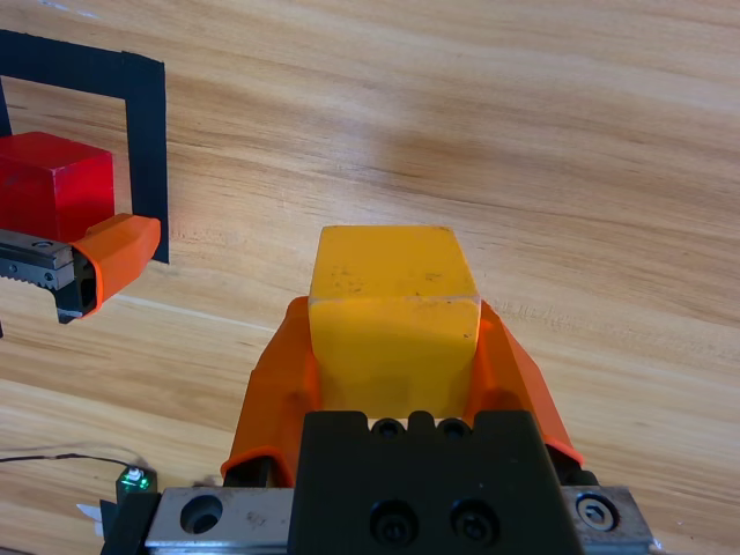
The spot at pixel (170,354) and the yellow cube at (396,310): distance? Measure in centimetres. Around 21.7 centimetres, point to point.
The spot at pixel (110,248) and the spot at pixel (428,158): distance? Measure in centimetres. Around 14.4 centimetres, point to point.
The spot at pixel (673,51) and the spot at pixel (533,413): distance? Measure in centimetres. Around 16.7 centimetres, point to point.
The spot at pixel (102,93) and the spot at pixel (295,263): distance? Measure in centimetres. Around 12.1 centimetres, point to point.
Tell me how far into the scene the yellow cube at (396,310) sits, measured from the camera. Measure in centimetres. Close to 11.0 centimetres.
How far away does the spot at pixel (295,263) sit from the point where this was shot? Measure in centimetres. The camera is 24.0 centimetres from the spot at pixel (295,263).
